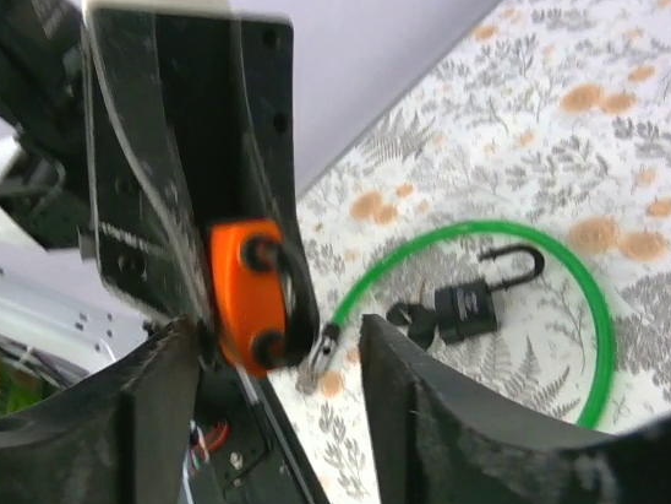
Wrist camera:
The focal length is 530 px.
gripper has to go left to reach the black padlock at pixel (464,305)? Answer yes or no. No
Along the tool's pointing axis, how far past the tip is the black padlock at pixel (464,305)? 0.193 m
